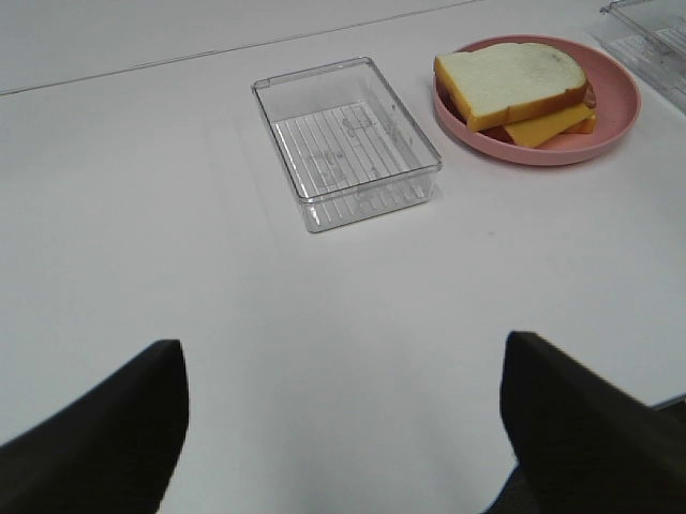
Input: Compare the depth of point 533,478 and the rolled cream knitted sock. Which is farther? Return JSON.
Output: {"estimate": null}
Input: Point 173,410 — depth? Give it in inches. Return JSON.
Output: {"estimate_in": 4.3}
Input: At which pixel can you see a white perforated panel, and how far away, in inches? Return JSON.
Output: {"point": null, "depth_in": null}
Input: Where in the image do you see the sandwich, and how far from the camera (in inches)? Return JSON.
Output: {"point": [513, 80], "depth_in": 21.0}
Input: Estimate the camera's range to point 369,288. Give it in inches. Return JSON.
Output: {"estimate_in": 17.1}
